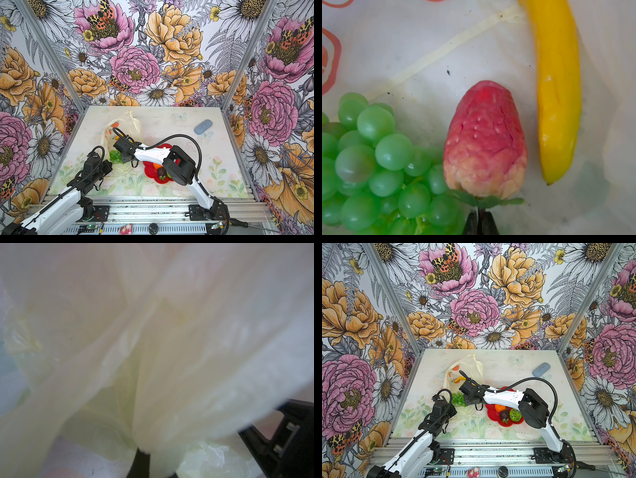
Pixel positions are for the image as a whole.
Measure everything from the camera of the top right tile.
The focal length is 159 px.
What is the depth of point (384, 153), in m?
0.084
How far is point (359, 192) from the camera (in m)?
0.091
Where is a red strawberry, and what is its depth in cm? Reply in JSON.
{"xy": [484, 139], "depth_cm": 8.5}
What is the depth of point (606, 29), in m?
0.119
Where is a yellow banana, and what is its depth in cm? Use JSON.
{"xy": [556, 78], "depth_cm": 9.8}
